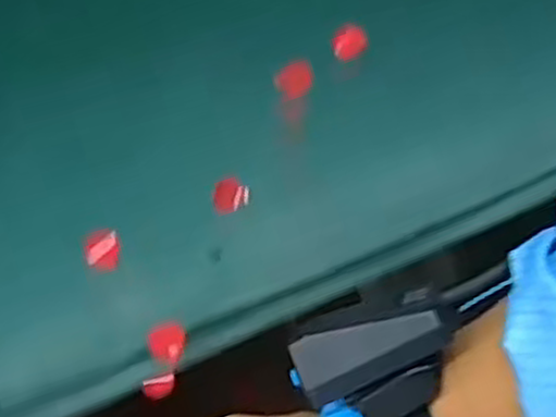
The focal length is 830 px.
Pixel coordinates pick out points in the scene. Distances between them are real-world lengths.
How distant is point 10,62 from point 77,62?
0.110 ft

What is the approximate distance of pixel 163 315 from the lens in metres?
0.390

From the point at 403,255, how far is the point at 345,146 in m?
0.061

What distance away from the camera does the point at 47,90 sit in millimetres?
441

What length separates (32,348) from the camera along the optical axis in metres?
0.399

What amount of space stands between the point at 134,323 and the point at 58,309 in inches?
1.48

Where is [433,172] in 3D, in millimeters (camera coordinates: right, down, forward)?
(74, -17, 386)

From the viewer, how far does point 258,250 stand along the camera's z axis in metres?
0.393

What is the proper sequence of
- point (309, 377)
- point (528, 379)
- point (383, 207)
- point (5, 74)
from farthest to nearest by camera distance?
point (5, 74) → point (383, 207) → point (309, 377) → point (528, 379)

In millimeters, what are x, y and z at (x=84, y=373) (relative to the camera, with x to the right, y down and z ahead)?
(-85, 73, 389)

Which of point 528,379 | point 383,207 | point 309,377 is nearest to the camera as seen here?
point 528,379

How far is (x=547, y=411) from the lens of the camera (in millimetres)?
309

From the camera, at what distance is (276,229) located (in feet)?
1.291

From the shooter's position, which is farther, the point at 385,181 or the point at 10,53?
the point at 10,53

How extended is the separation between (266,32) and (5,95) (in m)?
0.136

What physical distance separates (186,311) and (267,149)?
8.5 cm

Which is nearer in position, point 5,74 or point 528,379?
point 528,379

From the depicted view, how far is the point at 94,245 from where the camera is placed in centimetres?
39.9

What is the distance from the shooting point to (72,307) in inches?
15.77

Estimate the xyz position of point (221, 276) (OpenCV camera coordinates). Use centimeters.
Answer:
(-2.5, 3.1, 39.2)

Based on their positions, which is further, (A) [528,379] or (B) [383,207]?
(B) [383,207]

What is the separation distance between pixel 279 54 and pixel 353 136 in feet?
0.201

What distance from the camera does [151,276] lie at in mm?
397
